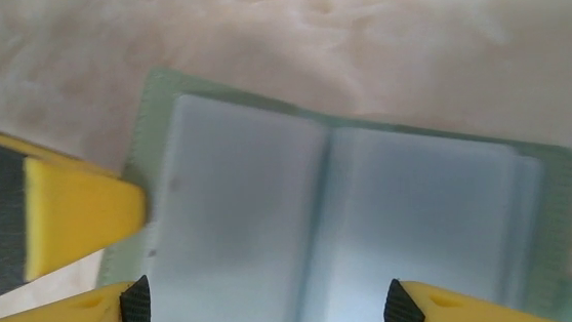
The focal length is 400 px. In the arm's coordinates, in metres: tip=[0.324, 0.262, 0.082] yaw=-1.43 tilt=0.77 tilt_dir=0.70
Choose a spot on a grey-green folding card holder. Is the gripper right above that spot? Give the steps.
Grey-green folding card holder: pixel (545, 287)
Going straight down, the gripper lands at: (343, 272)
Error right in the picture ≈ 0.064 m
Error up in the picture ≈ -0.003 m
Picture right, in the arm's axes = (cos(yaw), sin(yaw)) = (cos(-1.43), sin(-1.43)) = (0.140, -0.990)
Picture up, in the arm's axes = (-sin(yaw), cos(yaw)) = (0.990, 0.140)
Move = error right × picture right + error up × picture up = 0.064 × (0.140, -0.990) + (-0.003) × (0.990, 0.140) = (0.006, -0.064) m
New position = tip + move = (0.324, 0.262) + (0.006, -0.064) = (0.330, 0.198) m
Length of the move = √(0.006² + (-0.064)²) = 0.064 m
Lined up (within 0.02 m)? 0.064 ≥ 0.02, so no
